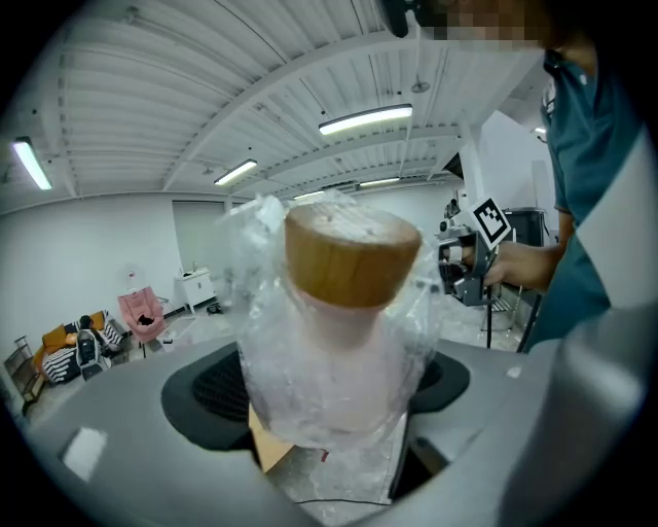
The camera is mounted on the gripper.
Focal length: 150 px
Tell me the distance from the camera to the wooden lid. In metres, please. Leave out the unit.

0.06

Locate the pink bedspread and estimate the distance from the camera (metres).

not found

